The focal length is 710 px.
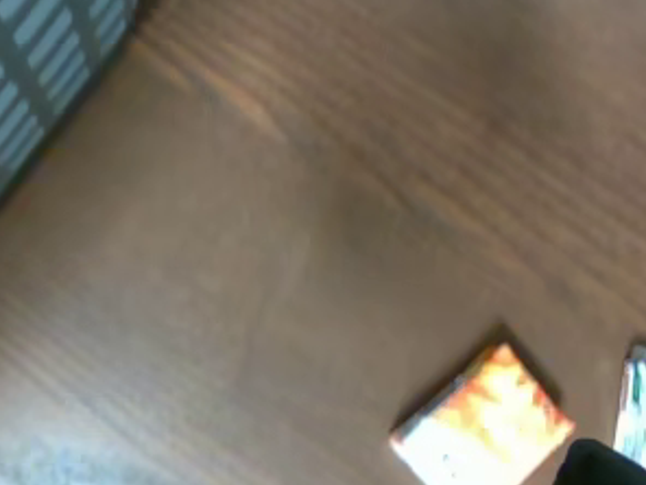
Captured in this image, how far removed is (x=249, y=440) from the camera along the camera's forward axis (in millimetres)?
370

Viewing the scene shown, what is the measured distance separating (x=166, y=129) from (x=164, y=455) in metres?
0.175

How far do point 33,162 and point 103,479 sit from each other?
174mm

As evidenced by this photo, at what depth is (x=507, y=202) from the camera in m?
0.407

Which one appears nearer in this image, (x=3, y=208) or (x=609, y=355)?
(x=3, y=208)

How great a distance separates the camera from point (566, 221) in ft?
1.344

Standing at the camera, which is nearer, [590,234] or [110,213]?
[110,213]

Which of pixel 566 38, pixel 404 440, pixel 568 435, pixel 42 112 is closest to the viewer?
pixel 42 112

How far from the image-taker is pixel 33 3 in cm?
23.9

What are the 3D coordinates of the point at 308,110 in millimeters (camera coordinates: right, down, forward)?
(-9, -75, 400)

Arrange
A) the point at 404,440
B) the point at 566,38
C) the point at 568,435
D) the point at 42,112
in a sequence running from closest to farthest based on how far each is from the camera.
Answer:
the point at 42,112, the point at 404,440, the point at 568,435, the point at 566,38

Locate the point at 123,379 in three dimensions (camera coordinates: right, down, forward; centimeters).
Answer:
(-10.6, 7.2, 36.6)

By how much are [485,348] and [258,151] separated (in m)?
0.163

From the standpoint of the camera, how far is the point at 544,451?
0.359 meters

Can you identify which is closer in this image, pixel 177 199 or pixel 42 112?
pixel 42 112

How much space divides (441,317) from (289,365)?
0.284 ft

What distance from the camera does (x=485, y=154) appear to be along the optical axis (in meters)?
0.410

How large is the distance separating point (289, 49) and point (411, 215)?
0.117 metres

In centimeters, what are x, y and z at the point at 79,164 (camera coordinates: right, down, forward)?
(-13.5, -4.3, 37.9)

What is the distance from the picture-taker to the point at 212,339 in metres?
0.375

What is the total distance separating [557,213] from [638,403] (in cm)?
10.7

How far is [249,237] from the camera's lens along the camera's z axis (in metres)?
0.386

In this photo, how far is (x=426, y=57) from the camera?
41.4 cm
